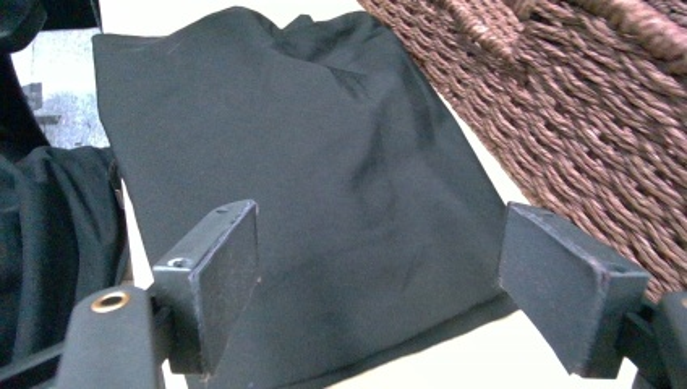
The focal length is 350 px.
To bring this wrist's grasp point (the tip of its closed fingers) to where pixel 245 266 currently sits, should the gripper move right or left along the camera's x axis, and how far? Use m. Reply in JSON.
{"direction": "left", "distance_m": 0.033}

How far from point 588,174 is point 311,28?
0.222 metres

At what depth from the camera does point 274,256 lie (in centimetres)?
17.4

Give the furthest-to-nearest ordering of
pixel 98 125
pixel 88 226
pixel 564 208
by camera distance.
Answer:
pixel 98 125, pixel 88 226, pixel 564 208

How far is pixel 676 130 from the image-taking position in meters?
0.136

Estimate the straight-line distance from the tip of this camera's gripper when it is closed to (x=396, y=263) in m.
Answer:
0.073

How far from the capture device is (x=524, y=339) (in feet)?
0.601

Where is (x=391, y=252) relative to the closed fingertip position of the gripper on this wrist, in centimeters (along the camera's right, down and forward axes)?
(1.6, 2.1, 6.8)

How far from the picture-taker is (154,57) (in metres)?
0.252

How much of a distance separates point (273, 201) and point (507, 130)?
153mm

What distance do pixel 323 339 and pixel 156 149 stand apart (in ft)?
0.494

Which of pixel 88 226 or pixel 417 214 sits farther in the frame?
pixel 88 226

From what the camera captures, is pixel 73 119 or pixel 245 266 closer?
pixel 245 266

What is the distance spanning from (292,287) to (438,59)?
20.1 cm

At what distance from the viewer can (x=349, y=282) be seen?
0.169 metres

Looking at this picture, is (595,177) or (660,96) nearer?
(660,96)

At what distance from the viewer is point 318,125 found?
0.207m

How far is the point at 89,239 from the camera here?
11.09 inches

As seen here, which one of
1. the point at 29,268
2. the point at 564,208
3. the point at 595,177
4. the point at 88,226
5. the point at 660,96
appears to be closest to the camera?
the point at 660,96

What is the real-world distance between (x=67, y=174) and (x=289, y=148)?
0.842ft

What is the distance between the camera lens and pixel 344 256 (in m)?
0.173

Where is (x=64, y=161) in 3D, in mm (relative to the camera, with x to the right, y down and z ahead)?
(-276, -34, 347)

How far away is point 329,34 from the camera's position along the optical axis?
0.911ft

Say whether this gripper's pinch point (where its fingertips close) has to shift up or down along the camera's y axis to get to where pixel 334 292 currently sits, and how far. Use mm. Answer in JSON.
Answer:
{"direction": "down", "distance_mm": 38}

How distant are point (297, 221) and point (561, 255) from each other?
0.128 metres

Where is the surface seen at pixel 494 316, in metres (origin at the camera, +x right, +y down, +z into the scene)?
(0.079, 0.063, 0.181)

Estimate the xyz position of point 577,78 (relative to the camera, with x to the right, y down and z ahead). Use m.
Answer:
(0.111, -0.055, 0.165)
